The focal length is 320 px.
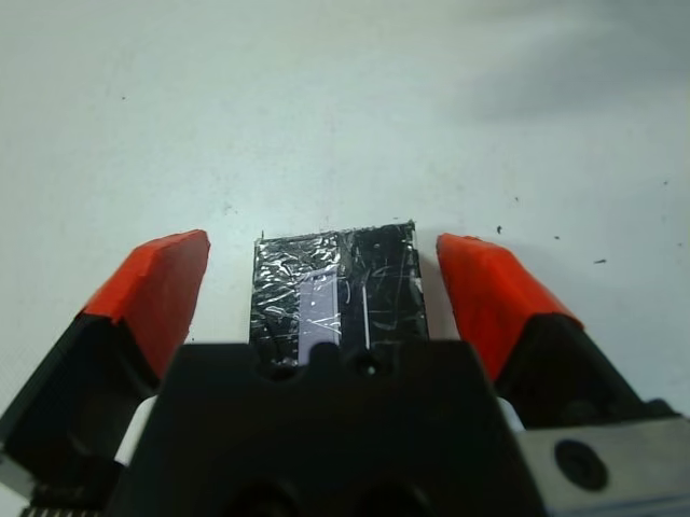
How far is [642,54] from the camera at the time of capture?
131 millimetres

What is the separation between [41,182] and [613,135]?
287 millimetres

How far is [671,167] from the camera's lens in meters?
0.116

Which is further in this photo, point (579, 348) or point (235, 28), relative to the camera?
point (235, 28)

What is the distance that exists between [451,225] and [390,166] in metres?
0.037

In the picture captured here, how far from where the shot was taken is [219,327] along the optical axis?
0.448ft

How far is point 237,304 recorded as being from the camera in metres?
0.138

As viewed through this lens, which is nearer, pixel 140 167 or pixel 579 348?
pixel 579 348

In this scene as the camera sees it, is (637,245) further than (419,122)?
No

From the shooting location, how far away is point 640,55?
0.131 metres

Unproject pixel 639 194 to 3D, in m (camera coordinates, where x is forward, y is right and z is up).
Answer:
(0.116, 0.115, 0.028)

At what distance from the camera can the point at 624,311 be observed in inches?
4.17

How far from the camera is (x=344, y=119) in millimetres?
154

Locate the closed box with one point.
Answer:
(335, 282)

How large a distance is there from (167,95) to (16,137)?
4.53 inches

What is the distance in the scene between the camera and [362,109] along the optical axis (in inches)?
6.05

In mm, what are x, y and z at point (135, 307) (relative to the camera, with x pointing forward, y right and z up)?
(79, -46, -9)

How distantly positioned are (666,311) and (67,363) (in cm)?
16.8
